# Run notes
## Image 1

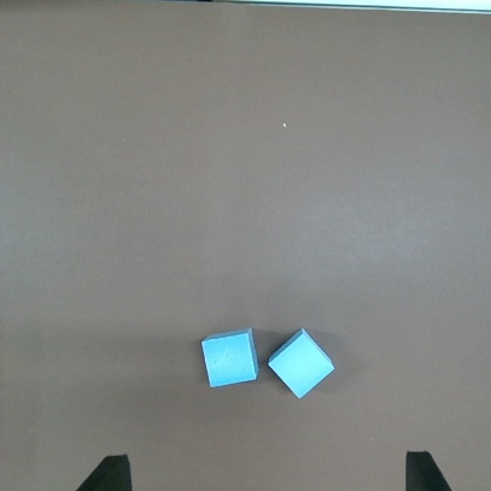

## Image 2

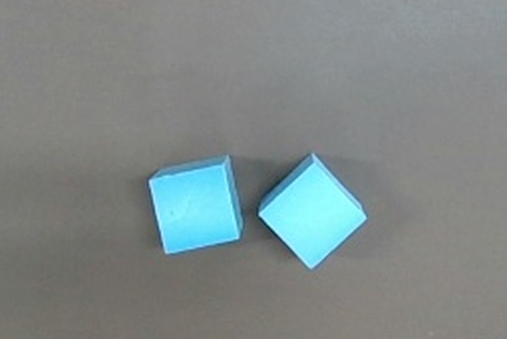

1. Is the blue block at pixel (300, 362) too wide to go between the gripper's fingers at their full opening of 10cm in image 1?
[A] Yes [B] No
B
